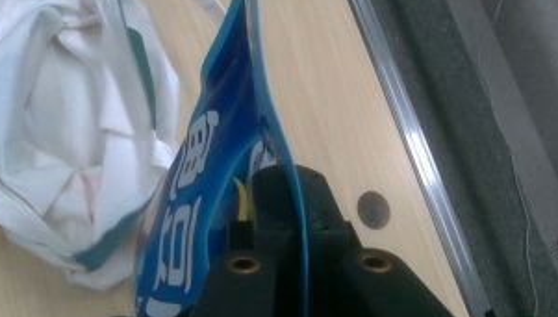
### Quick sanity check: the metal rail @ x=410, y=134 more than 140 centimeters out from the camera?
Nope

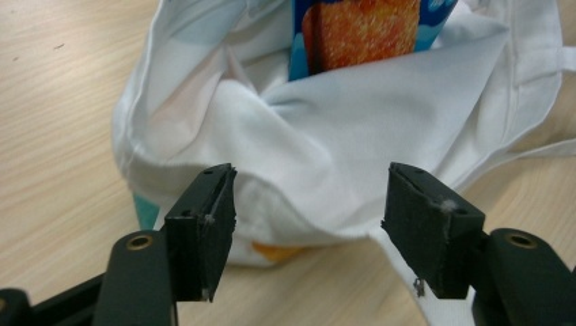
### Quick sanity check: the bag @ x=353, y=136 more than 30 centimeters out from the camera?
Nope

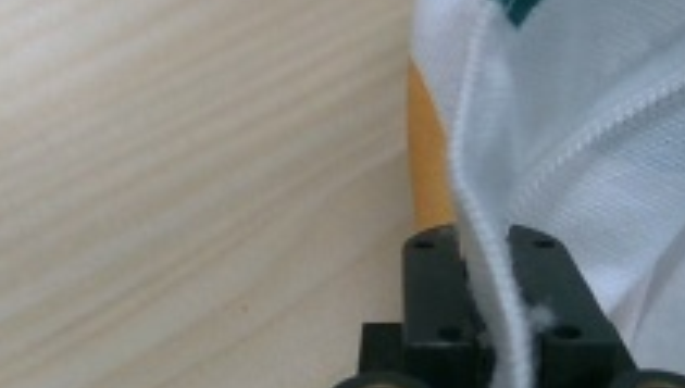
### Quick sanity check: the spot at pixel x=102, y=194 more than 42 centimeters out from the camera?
Nope

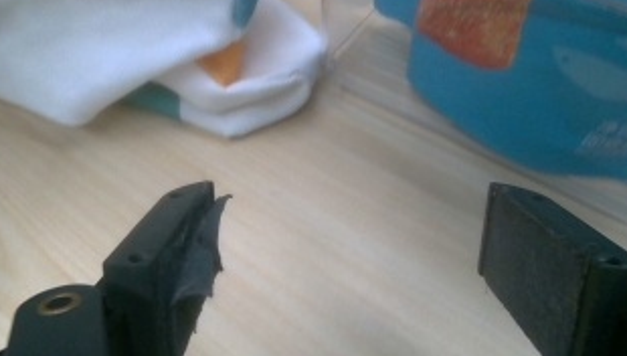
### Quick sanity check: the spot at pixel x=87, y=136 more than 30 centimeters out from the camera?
Nope

